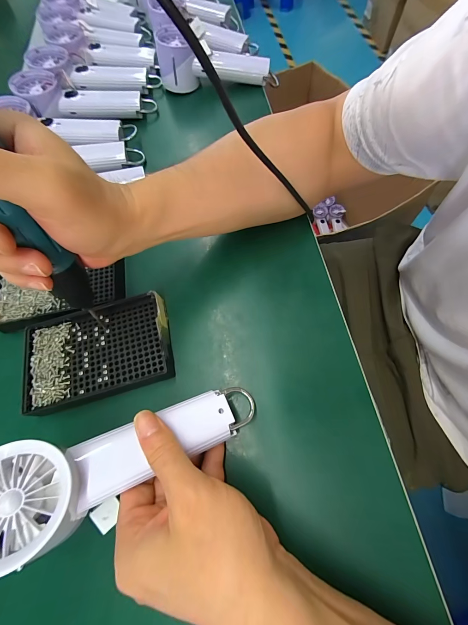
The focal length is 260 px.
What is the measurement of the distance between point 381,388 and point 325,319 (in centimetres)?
18.2

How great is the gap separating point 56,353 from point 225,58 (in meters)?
0.488

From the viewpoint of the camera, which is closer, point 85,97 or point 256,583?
point 256,583

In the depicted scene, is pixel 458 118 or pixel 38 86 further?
pixel 38 86

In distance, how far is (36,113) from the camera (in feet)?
1.239

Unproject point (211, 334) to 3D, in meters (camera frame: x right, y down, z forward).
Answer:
(-0.023, 0.023, 0.273)

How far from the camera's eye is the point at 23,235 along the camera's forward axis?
0.517 feet

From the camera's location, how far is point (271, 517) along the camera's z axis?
20.7 centimetres

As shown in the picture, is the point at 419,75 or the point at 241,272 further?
the point at 241,272

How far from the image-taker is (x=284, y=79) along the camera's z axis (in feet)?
3.023

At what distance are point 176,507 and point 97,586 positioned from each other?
11.18 inches

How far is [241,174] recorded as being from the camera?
0.231m

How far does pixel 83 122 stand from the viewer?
1.269ft

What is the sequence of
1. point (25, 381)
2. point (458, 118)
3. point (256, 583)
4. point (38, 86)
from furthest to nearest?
point (38, 86)
point (25, 381)
point (458, 118)
point (256, 583)

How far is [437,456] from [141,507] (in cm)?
37.3

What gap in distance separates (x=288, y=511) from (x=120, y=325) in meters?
0.226

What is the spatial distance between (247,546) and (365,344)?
1.077 feet

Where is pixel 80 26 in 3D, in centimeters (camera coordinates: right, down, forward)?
(-25.4, -47.3, 43.5)

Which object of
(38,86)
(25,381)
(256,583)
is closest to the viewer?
(256,583)

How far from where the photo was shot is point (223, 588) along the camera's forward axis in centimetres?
13.3

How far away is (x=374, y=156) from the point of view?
245 millimetres

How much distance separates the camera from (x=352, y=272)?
0.422 metres

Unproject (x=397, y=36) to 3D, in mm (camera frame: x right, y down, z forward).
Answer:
(956, -1603, 1502)
